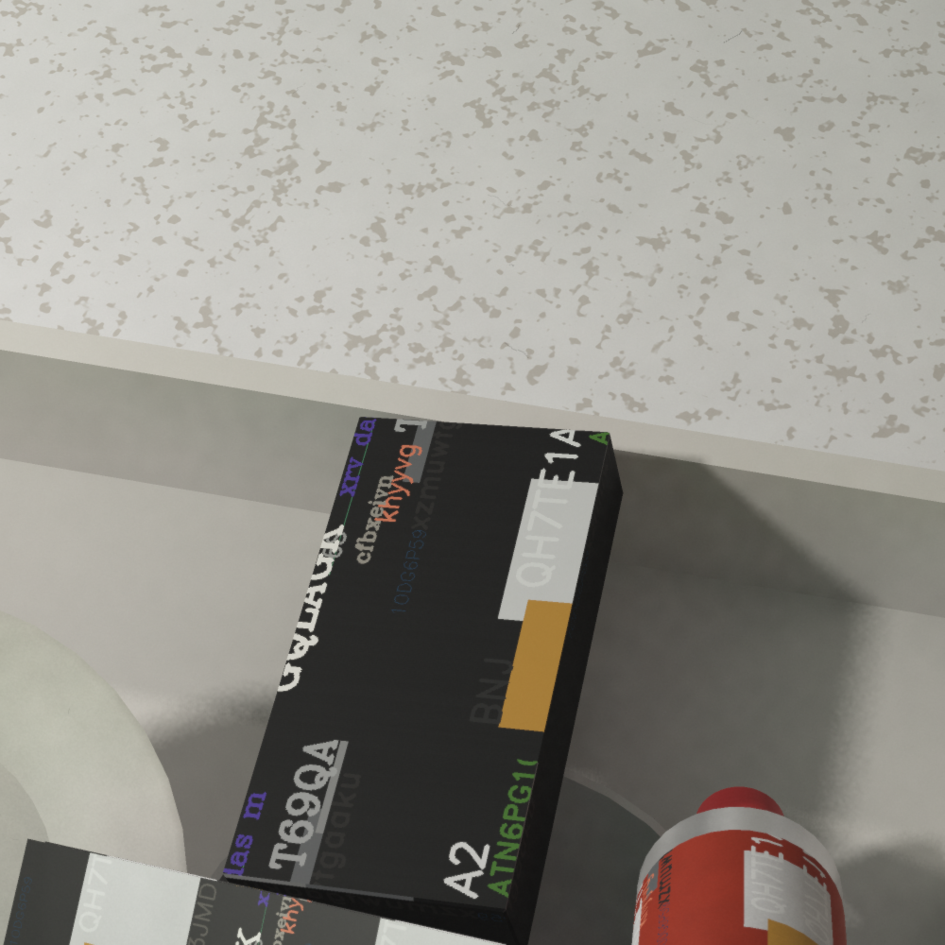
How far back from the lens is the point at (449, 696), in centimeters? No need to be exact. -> 69 centimeters
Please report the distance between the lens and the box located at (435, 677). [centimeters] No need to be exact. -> 70 centimeters
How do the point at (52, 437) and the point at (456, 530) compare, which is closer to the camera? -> the point at (456, 530)
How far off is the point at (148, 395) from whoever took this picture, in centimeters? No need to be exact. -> 81 centimeters
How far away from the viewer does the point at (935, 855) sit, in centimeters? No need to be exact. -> 76 centimeters
